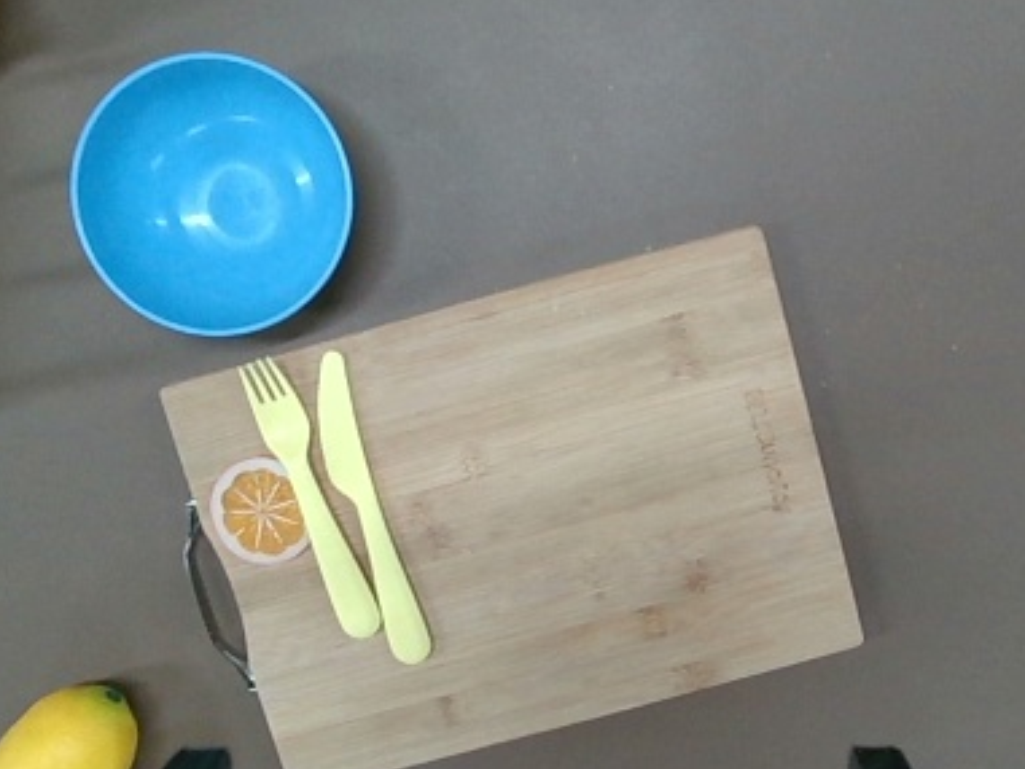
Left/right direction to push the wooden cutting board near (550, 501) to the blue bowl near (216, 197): left.
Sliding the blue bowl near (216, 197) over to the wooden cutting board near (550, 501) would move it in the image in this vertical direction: down.
